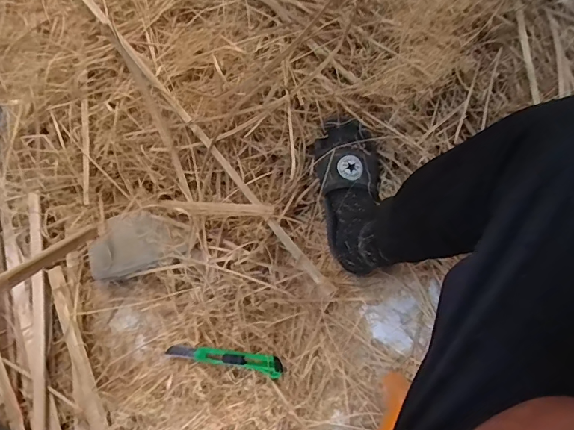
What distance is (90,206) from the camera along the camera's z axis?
31.47 inches

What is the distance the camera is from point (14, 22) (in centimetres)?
101.0

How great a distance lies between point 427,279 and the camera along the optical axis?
2.465 feet

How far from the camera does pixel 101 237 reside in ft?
2.551

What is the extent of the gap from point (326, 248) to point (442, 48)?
14.96 inches

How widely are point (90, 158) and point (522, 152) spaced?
0.710 meters

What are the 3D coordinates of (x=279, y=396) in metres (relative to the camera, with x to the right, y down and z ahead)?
(-0.012, 0.300, 0.710)

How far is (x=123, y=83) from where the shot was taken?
81.4 cm

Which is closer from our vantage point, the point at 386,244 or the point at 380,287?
the point at 386,244

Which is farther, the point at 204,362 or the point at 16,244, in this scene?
the point at 16,244

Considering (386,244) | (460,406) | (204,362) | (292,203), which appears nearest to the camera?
(460,406)

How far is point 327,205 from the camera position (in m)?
0.749

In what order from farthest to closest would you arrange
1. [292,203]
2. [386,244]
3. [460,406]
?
[292,203] > [386,244] > [460,406]

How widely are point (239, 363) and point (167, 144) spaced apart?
1.290 feet

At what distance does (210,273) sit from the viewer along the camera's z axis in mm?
740

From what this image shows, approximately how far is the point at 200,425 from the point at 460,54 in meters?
0.705

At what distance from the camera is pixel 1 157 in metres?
0.847

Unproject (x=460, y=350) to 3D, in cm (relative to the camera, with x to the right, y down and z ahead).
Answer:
(15.3, 11.9, 37.3)

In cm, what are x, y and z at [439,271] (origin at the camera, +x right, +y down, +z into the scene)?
(26.8, 9.9, 74.5)

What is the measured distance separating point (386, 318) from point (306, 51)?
491mm

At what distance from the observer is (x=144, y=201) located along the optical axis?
2.477 ft

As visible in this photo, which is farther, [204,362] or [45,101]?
[45,101]

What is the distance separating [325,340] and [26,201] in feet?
1.931
